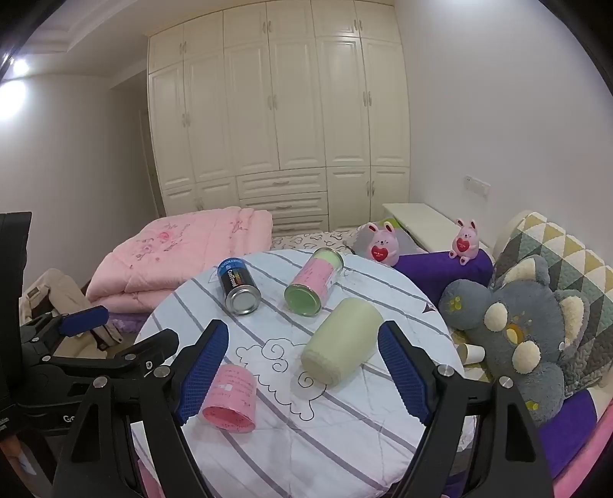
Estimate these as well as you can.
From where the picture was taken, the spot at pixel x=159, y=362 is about 114 millimetres away.
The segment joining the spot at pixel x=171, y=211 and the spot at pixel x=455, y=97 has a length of 2563 millimetres.
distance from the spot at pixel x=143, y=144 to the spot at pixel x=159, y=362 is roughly 3952 millimetres
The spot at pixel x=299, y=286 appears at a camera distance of 376 millimetres.
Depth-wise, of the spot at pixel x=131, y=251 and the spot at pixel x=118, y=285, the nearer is the spot at pixel x=118, y=285.
